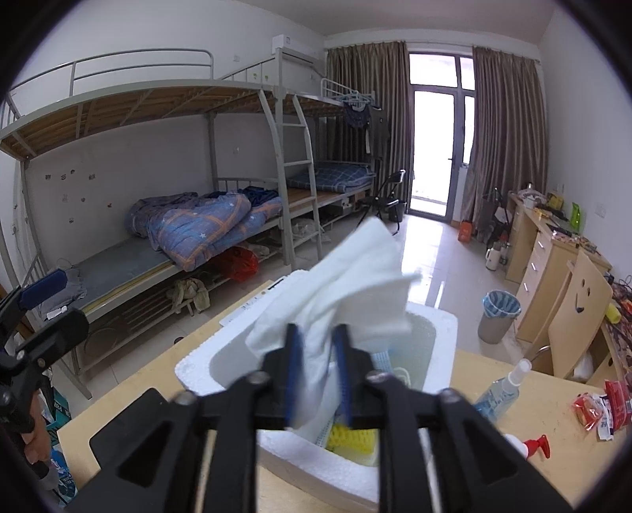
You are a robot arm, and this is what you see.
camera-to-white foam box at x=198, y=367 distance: 0.15 m
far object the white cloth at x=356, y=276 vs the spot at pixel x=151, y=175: The spot at pixel x=151, y=175
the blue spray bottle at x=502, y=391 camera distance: 0.18 m
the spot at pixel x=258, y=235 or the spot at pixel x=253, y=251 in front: The spot at pixel x=253, y=251
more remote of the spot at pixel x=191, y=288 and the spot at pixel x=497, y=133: The spot at pixel x=497, y=133
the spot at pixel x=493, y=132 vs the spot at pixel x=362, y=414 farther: The spot at pixel x=493, y=132
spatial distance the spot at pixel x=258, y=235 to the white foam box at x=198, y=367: 2.33 m
